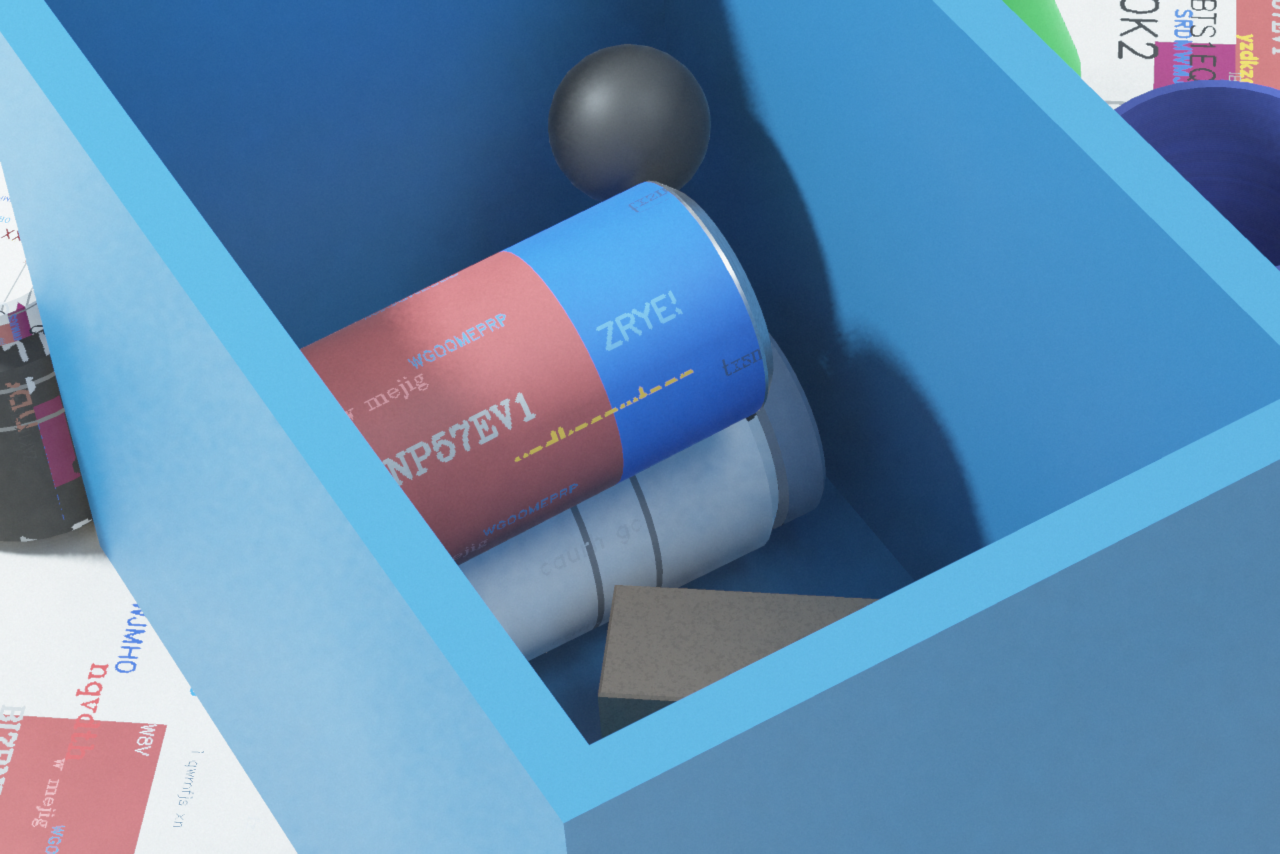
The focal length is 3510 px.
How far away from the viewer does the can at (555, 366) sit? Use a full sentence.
The depth of the can at (555, 366) is 858 millimetres.

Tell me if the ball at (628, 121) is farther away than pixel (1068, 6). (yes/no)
no

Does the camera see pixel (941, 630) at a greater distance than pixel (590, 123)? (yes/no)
no

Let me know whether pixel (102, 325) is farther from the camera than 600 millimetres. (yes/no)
yes

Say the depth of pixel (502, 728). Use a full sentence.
The camera's distance to pixel (502, 728) comes out to 677 millimetres.

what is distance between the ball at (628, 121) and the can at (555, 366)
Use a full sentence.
From the ball at (628, 121) to the can at (555, 366) it is 80 millimetres.

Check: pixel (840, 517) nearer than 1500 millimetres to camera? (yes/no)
yes

